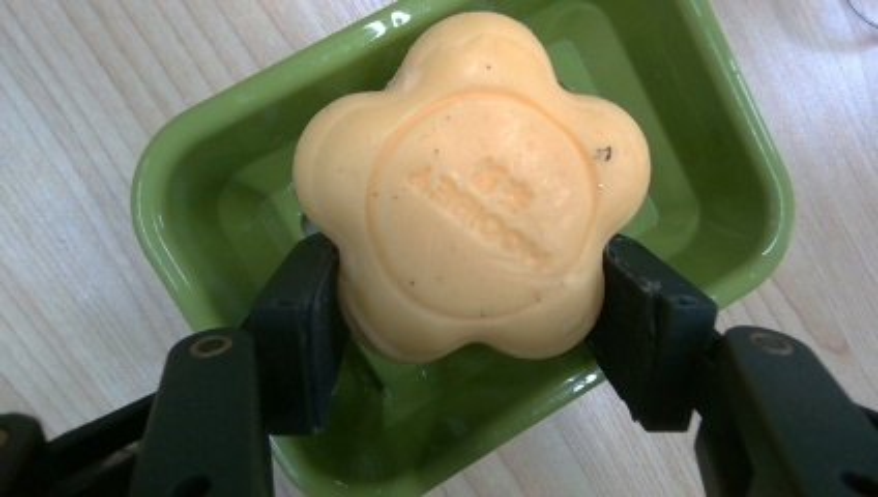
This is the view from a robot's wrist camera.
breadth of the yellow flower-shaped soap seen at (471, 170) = 6 cm
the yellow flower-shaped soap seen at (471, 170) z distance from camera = 6 cm
